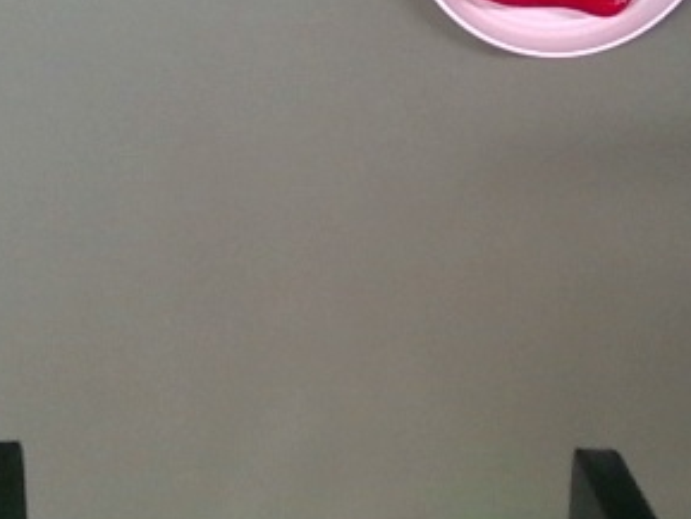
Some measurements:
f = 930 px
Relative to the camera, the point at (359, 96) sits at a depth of sixty-two centimetres.
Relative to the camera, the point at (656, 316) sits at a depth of sixty-seven centimetres.
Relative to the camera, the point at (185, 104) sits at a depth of sixty-three centimetres.
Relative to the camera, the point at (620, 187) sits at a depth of sixty-four centimetres.
